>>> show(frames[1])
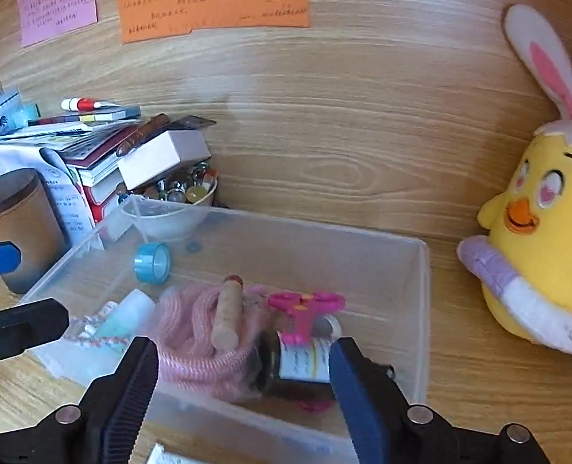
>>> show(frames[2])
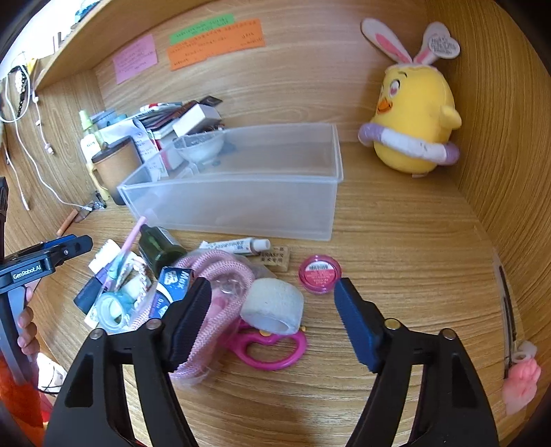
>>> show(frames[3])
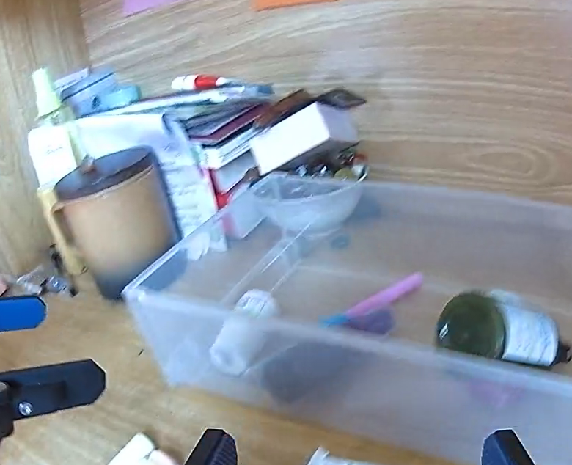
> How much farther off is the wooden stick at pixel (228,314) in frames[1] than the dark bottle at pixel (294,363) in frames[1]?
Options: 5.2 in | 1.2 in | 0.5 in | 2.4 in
1.2 in
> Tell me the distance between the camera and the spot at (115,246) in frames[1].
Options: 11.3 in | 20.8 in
11.3 in
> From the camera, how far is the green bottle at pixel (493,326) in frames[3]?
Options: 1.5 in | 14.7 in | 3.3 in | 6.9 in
6.9 in
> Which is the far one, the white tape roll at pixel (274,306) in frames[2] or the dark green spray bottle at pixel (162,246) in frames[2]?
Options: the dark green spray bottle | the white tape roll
the dark green spray bottle
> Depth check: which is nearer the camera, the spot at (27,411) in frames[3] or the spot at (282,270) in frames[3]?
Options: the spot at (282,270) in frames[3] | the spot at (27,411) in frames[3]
the spot at (27,411) in frames[3]
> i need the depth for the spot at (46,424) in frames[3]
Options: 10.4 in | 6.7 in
10.4 in
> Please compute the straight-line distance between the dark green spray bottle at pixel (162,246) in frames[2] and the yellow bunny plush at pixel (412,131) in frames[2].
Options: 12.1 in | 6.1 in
12.1 in
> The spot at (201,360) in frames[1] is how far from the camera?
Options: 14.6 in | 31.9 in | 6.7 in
6.7 in
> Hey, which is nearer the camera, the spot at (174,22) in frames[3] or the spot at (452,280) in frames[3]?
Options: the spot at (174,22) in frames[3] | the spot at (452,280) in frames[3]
the spot at (452,280) in frames[3]
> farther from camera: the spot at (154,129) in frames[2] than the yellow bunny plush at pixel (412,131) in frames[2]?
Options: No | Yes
Yes
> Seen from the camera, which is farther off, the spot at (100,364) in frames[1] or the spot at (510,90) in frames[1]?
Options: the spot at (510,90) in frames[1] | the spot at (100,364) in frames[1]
the spot at (510,90) in frames[1]
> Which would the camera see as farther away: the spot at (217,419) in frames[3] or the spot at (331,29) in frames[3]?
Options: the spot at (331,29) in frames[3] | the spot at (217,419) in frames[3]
the spot at (331,29) in frames[3]
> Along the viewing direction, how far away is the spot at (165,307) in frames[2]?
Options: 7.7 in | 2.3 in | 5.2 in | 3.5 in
5.2 in
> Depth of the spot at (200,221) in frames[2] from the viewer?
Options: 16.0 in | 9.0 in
9.0 in
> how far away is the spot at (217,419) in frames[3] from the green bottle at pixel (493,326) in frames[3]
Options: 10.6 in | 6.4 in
6.4 in
